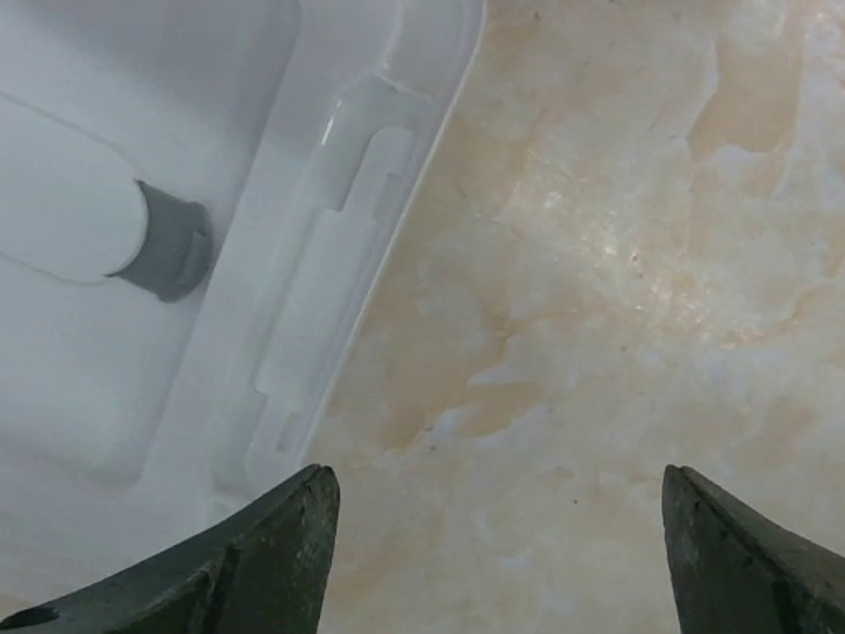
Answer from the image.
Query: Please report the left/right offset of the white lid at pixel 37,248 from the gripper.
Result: left 4.9 in
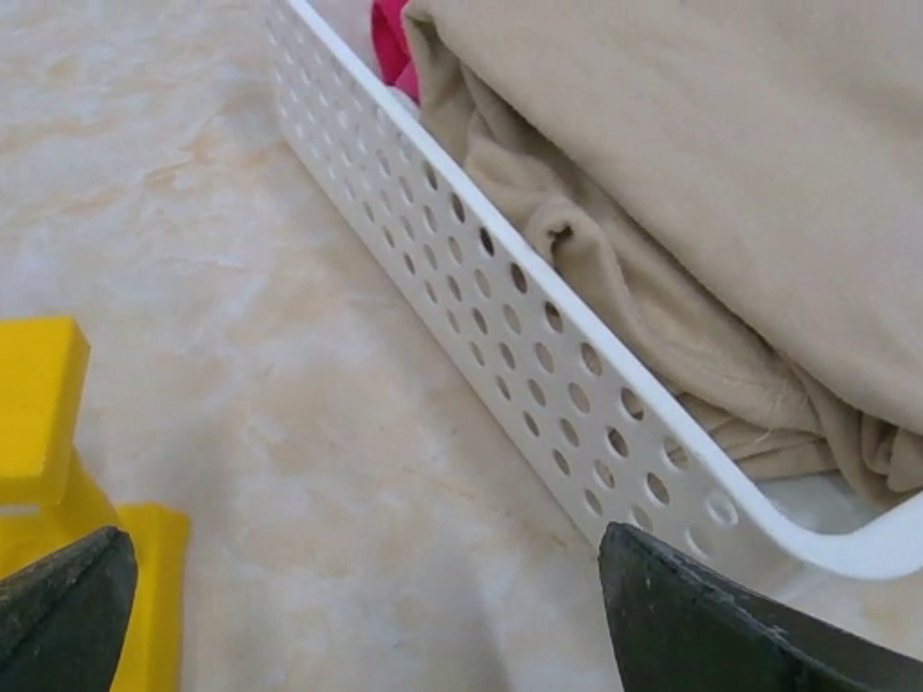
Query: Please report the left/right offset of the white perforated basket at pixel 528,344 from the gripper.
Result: right 1.6 in
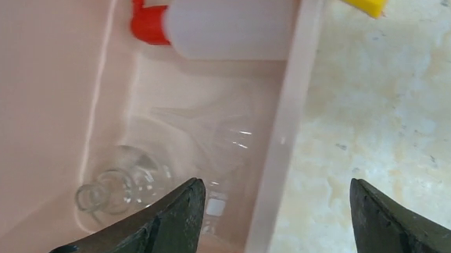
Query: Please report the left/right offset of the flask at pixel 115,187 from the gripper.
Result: left 6.5 in
